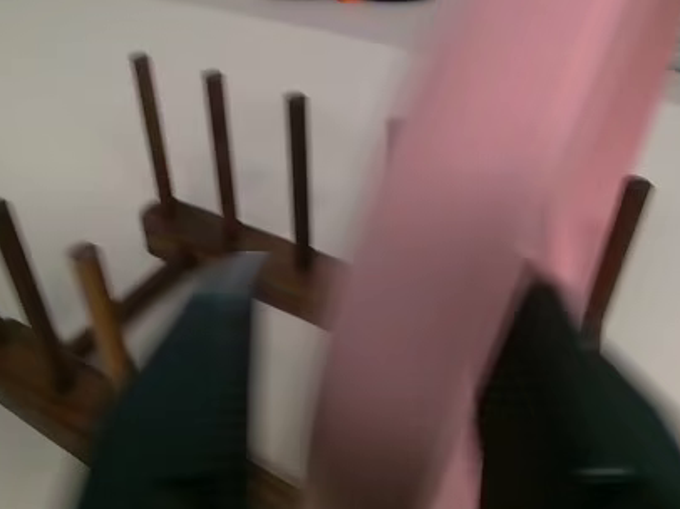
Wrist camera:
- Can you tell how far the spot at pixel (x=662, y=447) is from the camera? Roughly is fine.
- 0.07 m.
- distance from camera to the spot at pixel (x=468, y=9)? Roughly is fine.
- It's about 0.07 m away.
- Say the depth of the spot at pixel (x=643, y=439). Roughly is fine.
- It's roughly 0.07 m from the lens.
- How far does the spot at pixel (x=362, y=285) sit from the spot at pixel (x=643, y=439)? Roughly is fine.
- Around 0.03 m, point to point.
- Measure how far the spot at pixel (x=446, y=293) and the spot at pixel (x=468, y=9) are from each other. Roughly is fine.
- Estimated: 0.03 m.
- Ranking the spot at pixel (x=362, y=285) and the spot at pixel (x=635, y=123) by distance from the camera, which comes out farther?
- The spot at pixel (x=635, y=123) is more distant.
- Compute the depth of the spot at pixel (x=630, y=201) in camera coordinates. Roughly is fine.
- Close to 0.18 m.
